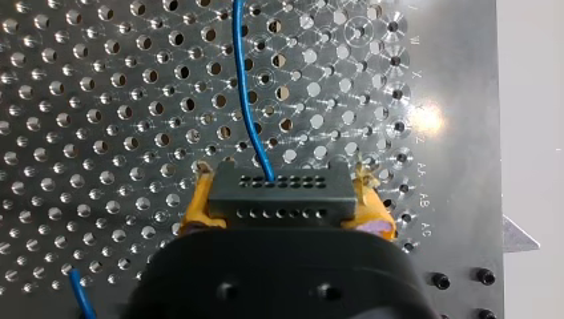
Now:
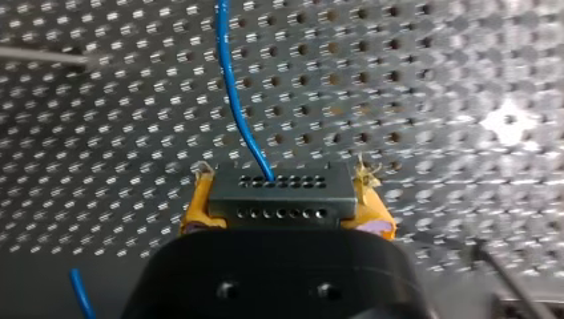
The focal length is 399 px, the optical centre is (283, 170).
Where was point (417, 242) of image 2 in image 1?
hidden
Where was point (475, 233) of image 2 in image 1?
hidden
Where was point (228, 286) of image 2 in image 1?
on the gripper
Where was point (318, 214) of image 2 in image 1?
moved
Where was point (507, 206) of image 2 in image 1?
hidden
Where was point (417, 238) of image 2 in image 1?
hidden
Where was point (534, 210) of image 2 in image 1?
hidden
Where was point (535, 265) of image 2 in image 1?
hidden
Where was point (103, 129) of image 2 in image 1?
out of view
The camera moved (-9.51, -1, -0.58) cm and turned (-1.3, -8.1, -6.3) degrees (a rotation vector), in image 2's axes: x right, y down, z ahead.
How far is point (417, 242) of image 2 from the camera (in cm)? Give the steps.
In image 1: hidden, so can't triangulate
Depth ≈ 29.6 cm
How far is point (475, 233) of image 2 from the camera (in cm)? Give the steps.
In image 1: hidden, so can't triangulate
Depth ≈ 28.7 cm
